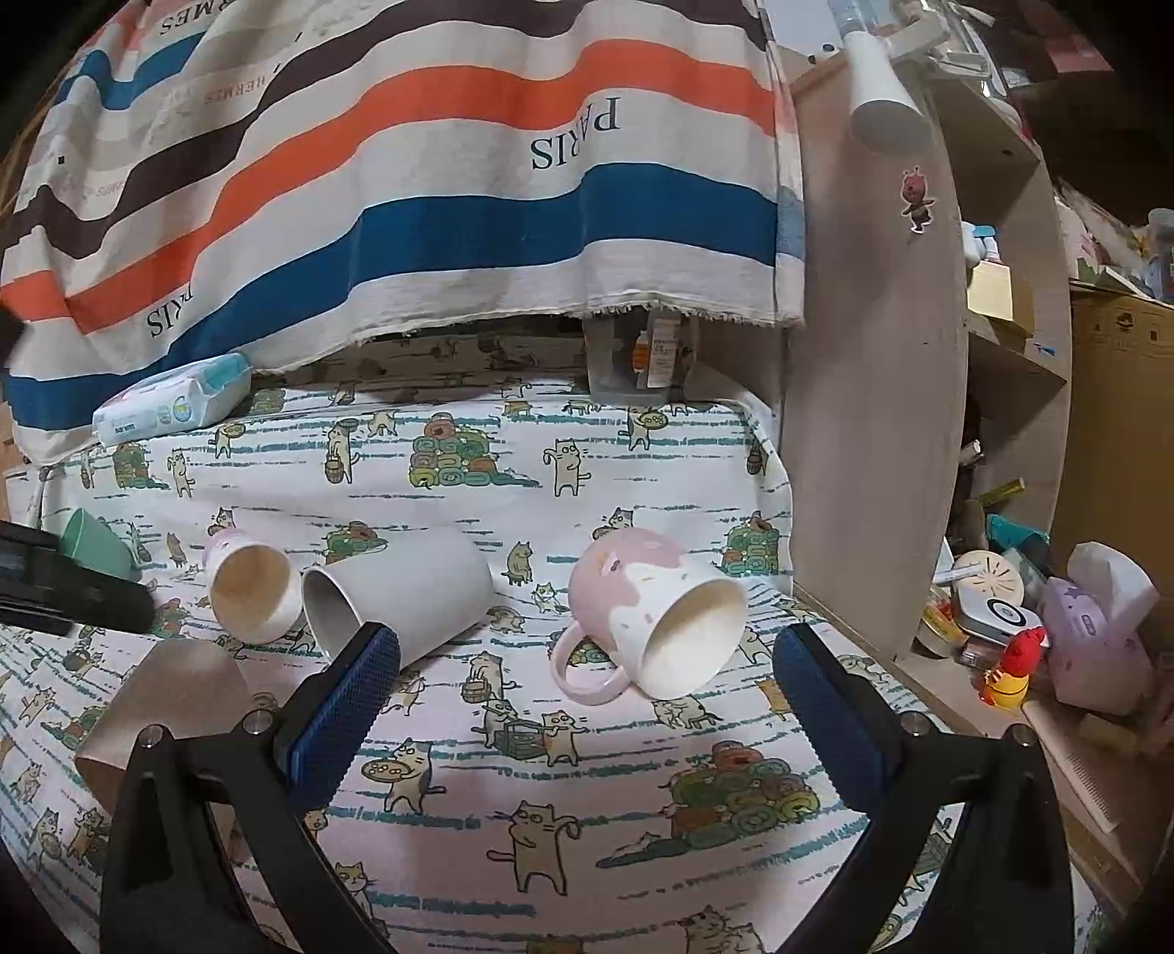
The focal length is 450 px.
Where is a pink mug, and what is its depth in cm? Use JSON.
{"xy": [652, 609], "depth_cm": 22.7}
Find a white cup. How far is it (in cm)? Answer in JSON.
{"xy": [249, 579], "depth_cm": 29.1}
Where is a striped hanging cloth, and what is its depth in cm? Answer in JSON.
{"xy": [366, 183], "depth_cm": 27.1}
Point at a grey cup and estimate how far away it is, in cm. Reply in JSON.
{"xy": [403, 595], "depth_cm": 23.8}
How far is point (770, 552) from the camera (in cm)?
42.3
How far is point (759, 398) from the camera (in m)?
0.43
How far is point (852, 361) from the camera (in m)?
0.30
